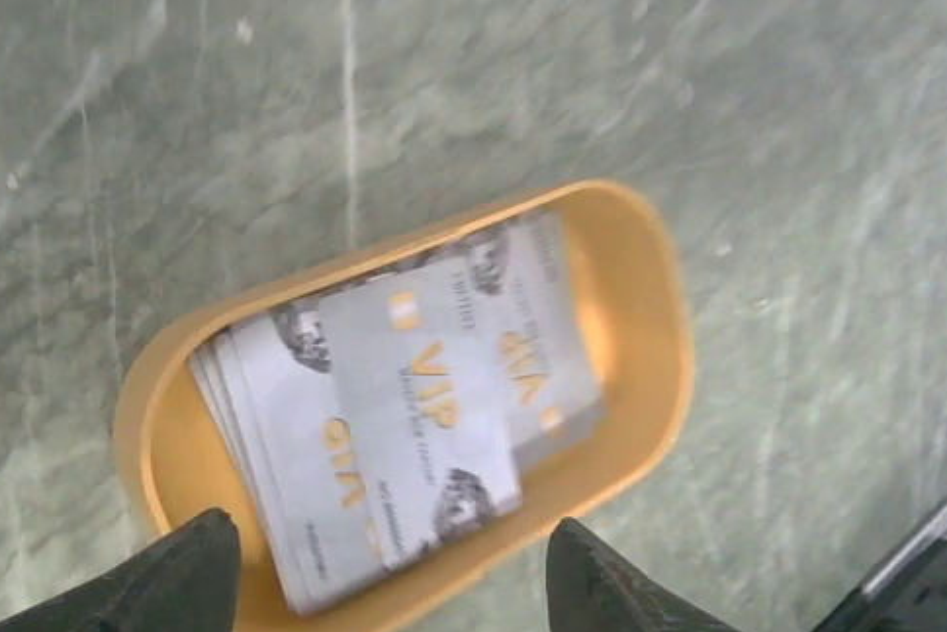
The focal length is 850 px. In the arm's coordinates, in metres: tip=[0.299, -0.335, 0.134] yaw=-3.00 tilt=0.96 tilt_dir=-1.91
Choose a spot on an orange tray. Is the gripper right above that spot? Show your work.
Orange tray: pixel (177, 472)
Where the gripper would land: (200, 466)
Offset right in the picture: about -0.007 m
Offset up in the picture: about -0.001 m
Picture right, in the arm's axes = (cos(yaw), sin(yaw)) = (cos(-3.00), sin(-3.00)) = (-0.990, -0.141)
Picture up, in the arm's axes = (-sin(yaw), cos(yaw)) = (0.141, -0.990)
Move = offset right * picture right + offset up * picture up = -0.007 * (-0.990, -0.141) + (-0.001) * (0.141, -0.990) = (0.007, 0.002) m
New position = tip + move = (0.299, -0.335) + (0.007, 0.002) = (0.306, -0.333) m
Distance to move = sqrt(0.007^2 + 0.002^2) = 0.007 m
Lined up (within 0.02 m)? 0.007 < 0.02, so yes
